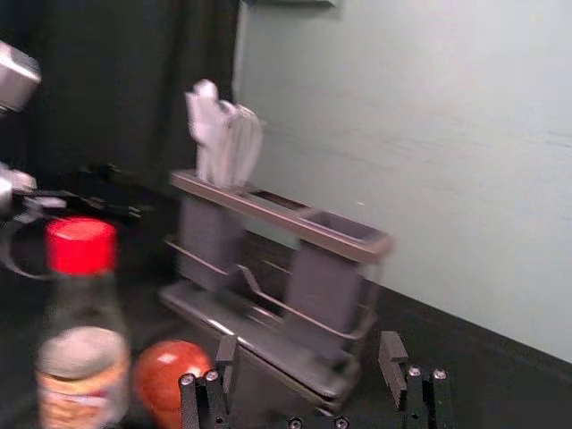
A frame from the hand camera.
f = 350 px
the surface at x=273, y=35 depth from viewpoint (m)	0.89
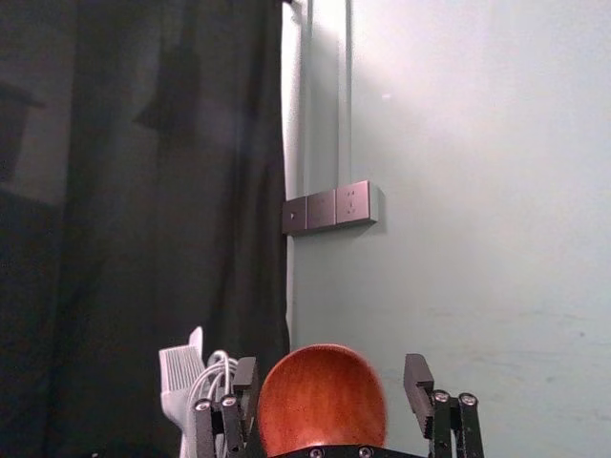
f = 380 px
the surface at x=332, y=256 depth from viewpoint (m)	0.87
